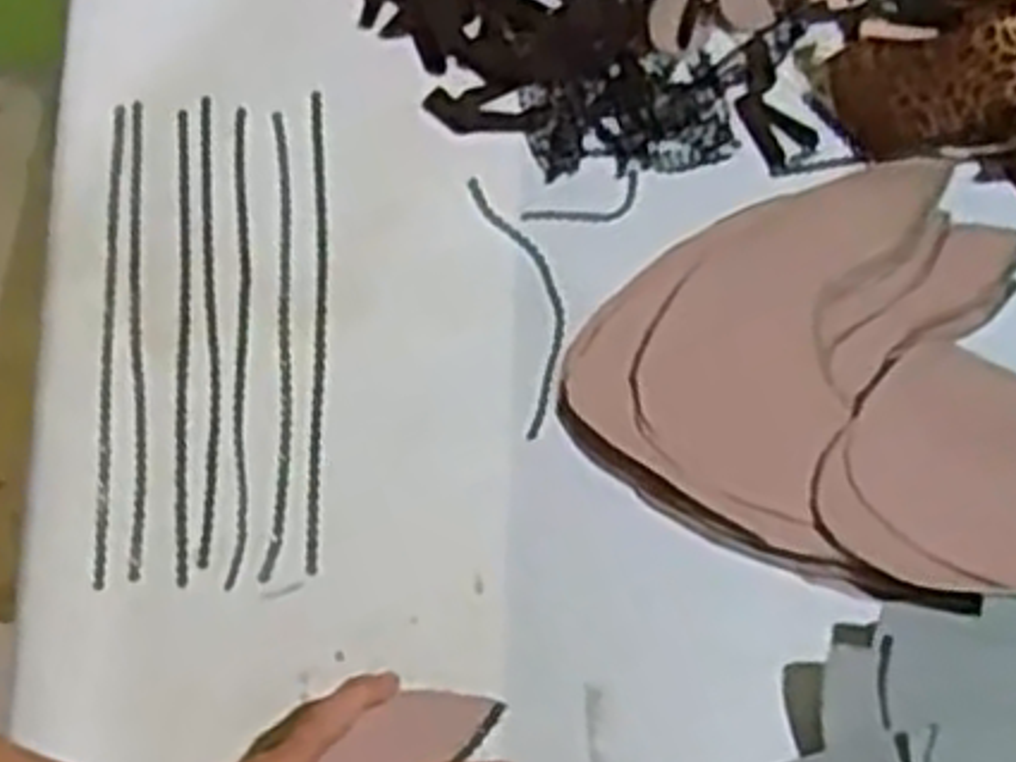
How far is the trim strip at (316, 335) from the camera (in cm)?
68.1
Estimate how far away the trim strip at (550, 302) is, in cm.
68.1
